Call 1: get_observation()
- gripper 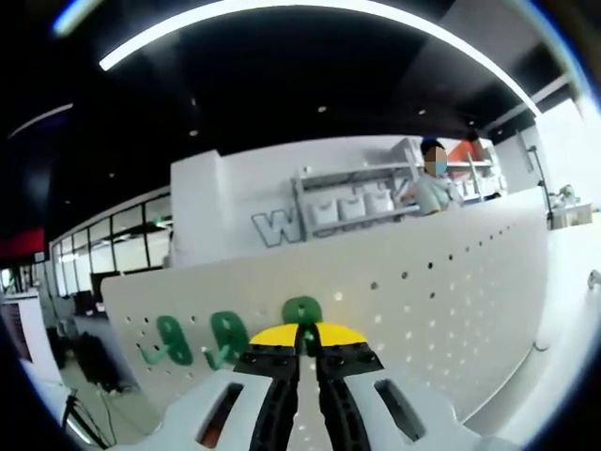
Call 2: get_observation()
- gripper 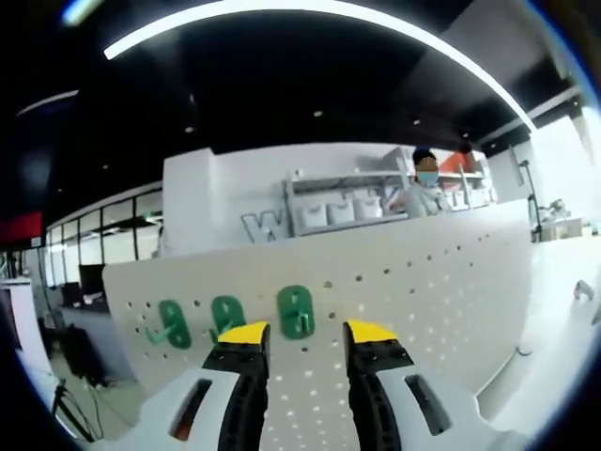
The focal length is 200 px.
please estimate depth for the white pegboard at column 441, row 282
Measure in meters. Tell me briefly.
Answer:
Estimated at 0.16 m.
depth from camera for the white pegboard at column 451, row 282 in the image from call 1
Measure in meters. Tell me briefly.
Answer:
I'd estimate 0.13 m.
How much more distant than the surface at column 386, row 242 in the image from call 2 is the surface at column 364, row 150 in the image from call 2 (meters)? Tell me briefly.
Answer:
Looks like 2.73 m.
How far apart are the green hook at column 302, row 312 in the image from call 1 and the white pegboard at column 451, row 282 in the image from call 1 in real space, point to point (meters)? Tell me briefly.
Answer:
0.13 m
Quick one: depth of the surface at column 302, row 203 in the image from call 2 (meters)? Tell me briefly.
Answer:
It's about 2.69 m away.
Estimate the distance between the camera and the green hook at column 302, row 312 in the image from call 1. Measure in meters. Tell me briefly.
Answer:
It's roughly 0.12 m from the lens.
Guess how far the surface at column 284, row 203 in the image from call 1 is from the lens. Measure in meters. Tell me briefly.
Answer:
It's 2.61 m away.
